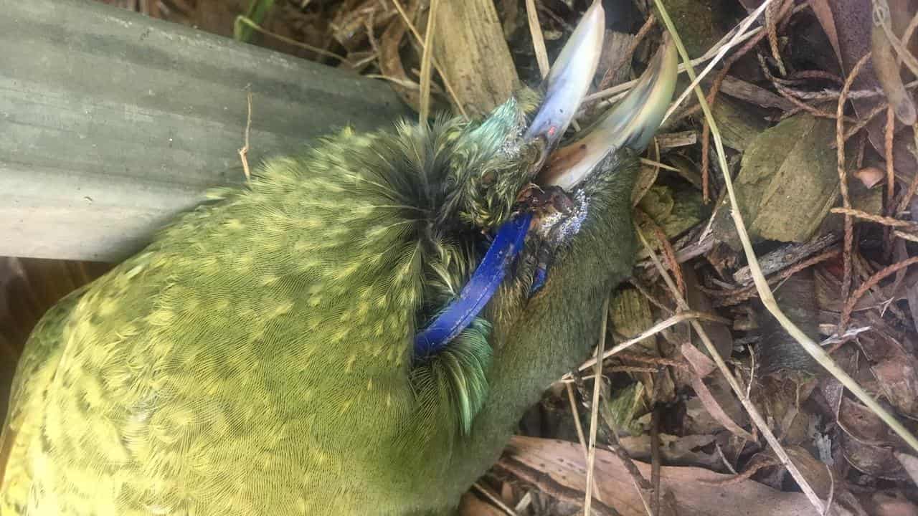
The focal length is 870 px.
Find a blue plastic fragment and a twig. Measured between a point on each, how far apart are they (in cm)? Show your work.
Blue plastic fragment: pixel (475, 288), depth: about 16.4 cm
Twig: pixel (654, 332), depth: about 18.4 cm
Difference in the image plane: about 4.0 cm
Depth difference = 18.4 - 16.4 = 2.0 cm
Straight-line distance = sqrt(difference in the image plane^2 + depth difference^2) = sqrt(4.0^2 + 2.0^2) = 4.5 cm
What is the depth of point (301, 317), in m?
0.152
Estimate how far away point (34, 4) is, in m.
0.163
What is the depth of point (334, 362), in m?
0.152
